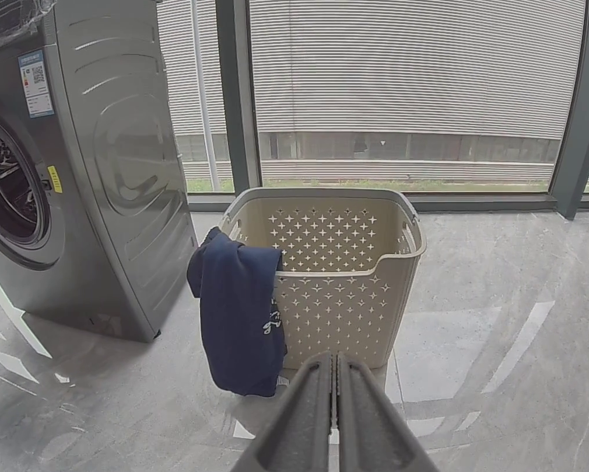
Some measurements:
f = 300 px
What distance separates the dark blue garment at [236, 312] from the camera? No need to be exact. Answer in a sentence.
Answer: The dark blue garment at [236, 312] has a depth from the camera of 52 centimetres.
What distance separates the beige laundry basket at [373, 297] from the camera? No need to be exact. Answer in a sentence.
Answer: The beige laundry basket at [373, 297] has a depth from the camera of 54 centimetres.
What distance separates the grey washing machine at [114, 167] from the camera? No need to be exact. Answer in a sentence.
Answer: The grey washing machine at [114, 167] has a depth from the camera of 60 centimetres.
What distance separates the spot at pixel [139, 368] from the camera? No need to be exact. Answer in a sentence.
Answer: The spot at pixel [139, 368] has a depth from the camera of 72 centimetres.
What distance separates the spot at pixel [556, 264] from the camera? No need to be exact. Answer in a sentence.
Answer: The spot at pixel [556, 264] has a depth from the camera of 89 centimetres.
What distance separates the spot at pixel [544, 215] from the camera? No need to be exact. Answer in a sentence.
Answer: The spot at pixel [544, 215] has a depth from the camera of 116 centimetres.
